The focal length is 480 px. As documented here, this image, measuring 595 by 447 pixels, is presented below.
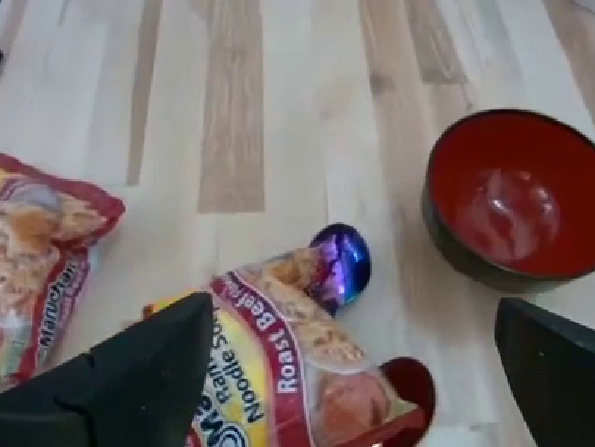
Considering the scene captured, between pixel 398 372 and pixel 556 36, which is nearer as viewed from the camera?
pixel 398 372

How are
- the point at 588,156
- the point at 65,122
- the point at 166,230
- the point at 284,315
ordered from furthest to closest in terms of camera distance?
the point at 65,122 > the point at 166,230 > the point at 588,156 > the point at 284,315

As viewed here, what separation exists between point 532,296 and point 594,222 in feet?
0.206

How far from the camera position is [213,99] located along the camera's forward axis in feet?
1.264

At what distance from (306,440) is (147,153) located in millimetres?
236

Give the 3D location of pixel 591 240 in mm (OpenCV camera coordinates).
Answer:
(168, 10, 266)

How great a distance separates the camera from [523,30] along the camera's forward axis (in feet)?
1.395

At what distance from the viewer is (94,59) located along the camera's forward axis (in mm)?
405

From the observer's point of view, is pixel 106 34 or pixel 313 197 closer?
pixel 313 197

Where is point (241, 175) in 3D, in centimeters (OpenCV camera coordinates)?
(-4.0, -3.5, 35.1)

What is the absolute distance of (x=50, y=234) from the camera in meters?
0.282

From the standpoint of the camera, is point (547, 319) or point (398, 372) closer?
point (547, 319)

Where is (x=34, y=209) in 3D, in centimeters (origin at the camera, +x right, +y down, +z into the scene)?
(-15.1, -0.8, 27.8)

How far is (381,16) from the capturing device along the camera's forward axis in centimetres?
43.2

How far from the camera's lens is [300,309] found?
9.88 inches

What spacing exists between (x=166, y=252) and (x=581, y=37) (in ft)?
1.320

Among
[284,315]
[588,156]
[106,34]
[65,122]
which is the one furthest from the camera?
[106,34]

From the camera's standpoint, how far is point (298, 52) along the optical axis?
1.347 ft

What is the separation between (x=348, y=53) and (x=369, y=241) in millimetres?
179

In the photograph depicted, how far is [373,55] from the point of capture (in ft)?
1.343

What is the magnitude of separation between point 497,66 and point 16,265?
0.387 m

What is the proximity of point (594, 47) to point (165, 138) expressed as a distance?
0.378 meters

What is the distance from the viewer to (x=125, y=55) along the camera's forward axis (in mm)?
407
